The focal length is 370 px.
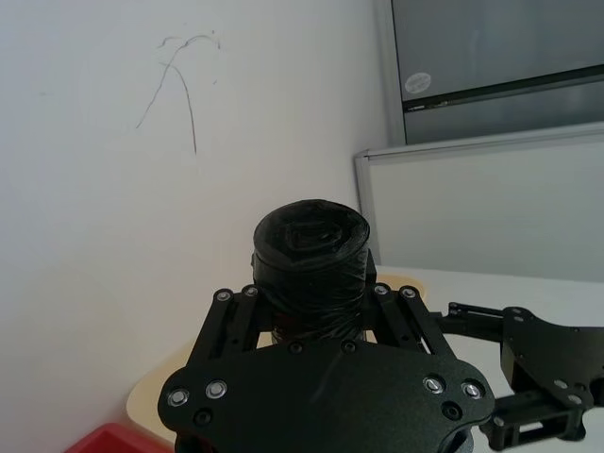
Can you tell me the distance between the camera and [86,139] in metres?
0.338

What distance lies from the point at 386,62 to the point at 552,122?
49.6 centimetres

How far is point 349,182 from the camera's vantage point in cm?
87.3

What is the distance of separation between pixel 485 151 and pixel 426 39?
53.6 centimetres

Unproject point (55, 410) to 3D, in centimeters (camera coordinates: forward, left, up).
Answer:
(33.9, 22.7, -16.8)

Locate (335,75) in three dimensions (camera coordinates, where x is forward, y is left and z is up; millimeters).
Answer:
(769, -71, 318)

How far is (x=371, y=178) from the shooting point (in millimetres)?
890

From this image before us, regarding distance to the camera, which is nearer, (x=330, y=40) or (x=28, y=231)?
(x=28, y=231)

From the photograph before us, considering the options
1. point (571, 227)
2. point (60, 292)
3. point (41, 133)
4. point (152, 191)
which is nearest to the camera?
point (41, 133)

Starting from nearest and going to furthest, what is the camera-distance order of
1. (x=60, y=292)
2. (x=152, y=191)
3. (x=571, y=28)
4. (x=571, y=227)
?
(x=60, y=292) < (x=152, y=191) < (x=571, y=227) < (x=571, y=28)

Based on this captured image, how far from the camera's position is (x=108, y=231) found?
0.379m

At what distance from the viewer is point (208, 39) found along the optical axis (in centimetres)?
45.2

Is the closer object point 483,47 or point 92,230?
point 92,230

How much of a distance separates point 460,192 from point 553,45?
547 mm

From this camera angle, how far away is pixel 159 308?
446 millimetres

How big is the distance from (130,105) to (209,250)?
0.678 ft

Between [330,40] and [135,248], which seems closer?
[135,248]

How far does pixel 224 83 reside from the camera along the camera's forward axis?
48.2 cm

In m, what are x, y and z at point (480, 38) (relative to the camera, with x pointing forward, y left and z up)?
(1.044, -0.510, 0.539)

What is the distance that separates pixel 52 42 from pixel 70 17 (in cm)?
3.0

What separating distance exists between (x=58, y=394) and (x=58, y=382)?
10 millimetres

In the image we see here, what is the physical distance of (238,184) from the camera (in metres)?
0.526

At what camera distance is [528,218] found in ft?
2.508
